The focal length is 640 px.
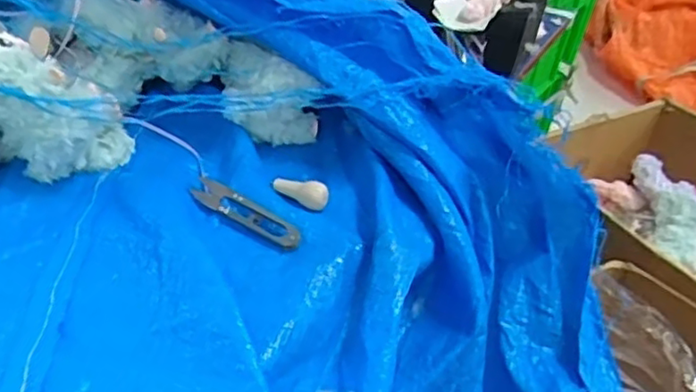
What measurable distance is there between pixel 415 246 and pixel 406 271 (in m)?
0.037

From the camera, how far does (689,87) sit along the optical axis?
1.911 meters

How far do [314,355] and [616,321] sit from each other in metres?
0.564

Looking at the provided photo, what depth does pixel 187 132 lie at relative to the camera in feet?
1.844

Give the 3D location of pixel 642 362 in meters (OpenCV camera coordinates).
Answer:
(0.377, 0.214, 0.853)

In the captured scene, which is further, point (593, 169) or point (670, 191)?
point (593, 169)

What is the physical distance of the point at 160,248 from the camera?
0.433 metres

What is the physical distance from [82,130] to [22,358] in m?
0.178

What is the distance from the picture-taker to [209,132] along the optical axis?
0.565 meters

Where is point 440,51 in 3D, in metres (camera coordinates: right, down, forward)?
(0.079, -0.124, 0.558)

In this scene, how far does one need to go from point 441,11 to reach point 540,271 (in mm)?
364

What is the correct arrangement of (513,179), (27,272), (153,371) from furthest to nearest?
(513,179) > (27,272) > (153,371)

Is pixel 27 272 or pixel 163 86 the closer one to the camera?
pixel 27 272

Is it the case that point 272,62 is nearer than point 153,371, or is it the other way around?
point 153,371

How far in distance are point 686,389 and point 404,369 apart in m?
0.483

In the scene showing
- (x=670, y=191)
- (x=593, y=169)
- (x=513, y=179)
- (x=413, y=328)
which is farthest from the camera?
(x=593, y=169)

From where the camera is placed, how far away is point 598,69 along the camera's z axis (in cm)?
199.0

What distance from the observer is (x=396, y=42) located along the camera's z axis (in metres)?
0.548

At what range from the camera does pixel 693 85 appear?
1.914 metres

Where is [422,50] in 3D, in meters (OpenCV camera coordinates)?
(0.063, -0.125, 0.556)

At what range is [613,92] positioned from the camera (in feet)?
6.199

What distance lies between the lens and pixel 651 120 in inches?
53.55

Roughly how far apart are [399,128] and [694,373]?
1.725 feet
